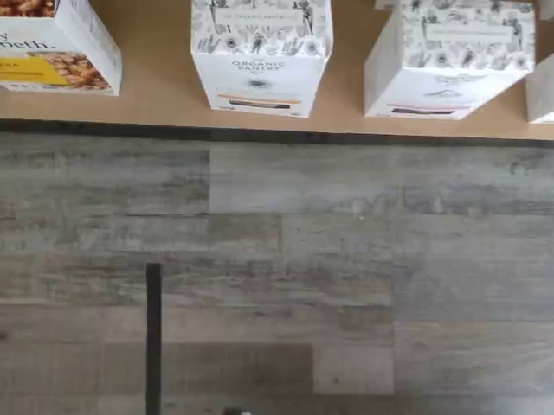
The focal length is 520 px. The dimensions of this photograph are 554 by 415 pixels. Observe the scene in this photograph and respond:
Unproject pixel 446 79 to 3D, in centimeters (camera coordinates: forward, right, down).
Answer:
(49.4, 15.2, -12.9)

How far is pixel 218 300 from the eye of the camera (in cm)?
69.1

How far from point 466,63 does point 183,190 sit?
391 mm

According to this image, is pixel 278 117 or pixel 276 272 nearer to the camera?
pixel 278 117

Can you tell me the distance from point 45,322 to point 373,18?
57.1 centimetres

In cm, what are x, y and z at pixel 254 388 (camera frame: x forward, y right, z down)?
(68.3, -4.0, 22.4)

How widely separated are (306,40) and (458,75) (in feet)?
0.47

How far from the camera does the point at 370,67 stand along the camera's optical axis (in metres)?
0.61

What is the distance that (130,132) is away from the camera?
0.70 metres

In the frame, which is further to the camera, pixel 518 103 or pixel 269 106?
pixel 518 103

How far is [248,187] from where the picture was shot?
70.6 centimetres

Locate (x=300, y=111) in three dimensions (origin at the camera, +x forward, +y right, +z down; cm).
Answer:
(61.6, 1.9, -12.5)

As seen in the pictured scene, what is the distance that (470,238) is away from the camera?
0.71 metres

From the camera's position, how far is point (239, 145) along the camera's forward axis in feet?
2.34

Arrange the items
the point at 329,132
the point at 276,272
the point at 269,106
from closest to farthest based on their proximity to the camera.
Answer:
1. the point at 269,106
2. the point at 329,132
3. the point at 276,272

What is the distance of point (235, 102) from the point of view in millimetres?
599

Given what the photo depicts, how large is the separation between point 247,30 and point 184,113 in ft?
0.67

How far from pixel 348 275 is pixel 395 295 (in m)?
0.07

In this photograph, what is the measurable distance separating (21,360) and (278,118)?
0.45 metres

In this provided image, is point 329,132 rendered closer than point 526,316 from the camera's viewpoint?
Yes

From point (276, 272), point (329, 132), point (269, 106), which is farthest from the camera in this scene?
point (276, 272)

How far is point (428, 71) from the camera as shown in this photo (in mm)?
475

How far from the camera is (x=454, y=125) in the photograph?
646mm
